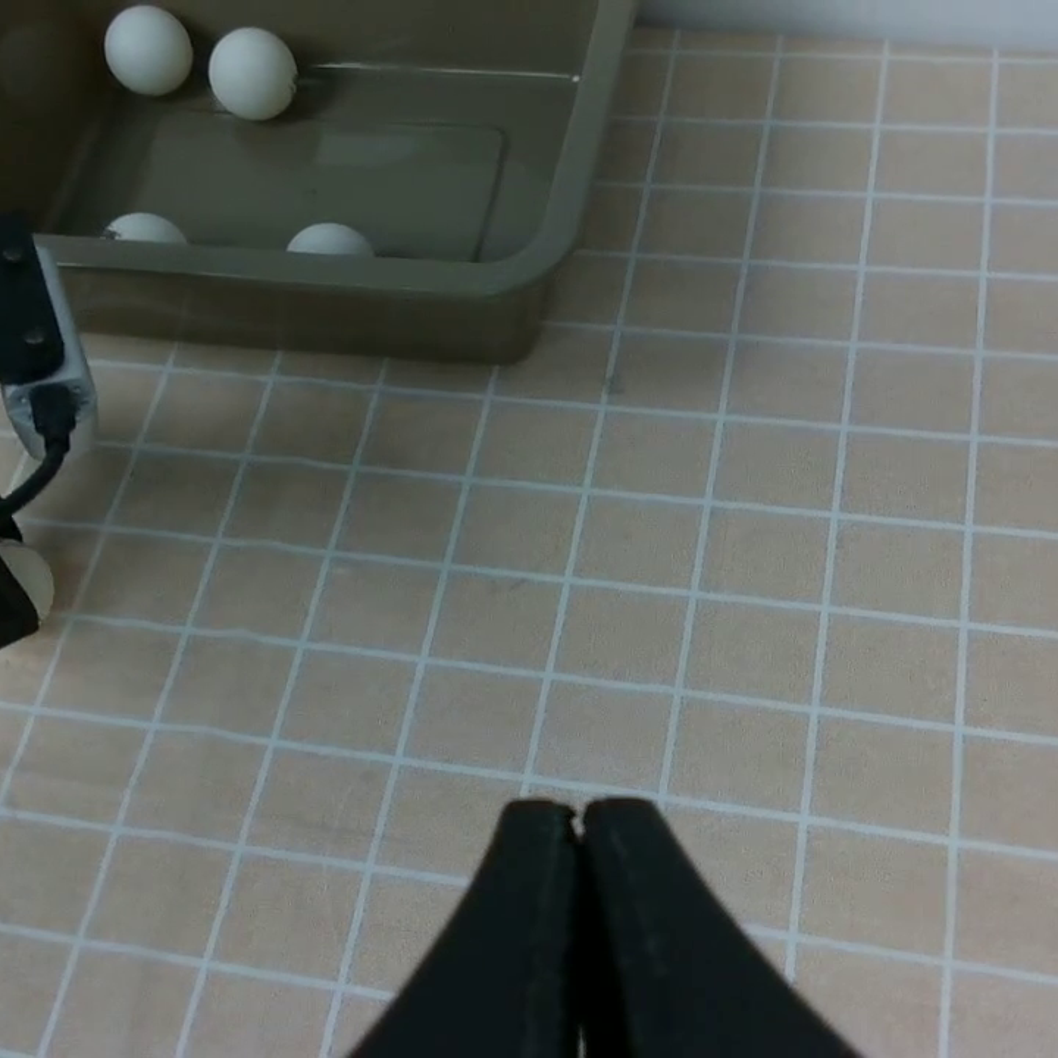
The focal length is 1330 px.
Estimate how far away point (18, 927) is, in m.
0.470
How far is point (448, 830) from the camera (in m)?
0.465
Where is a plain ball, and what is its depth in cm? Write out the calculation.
Location: (253, 63)
Edge pixels: (209, 74), (296, 74)
Span in the image = 296 - 209 = 87 px
Actual span: about 4.0 cm
Distance = focal length * actual span / span in the image = 1330 * 4.0 / 87 = 61.1 cm
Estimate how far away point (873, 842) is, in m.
0.443
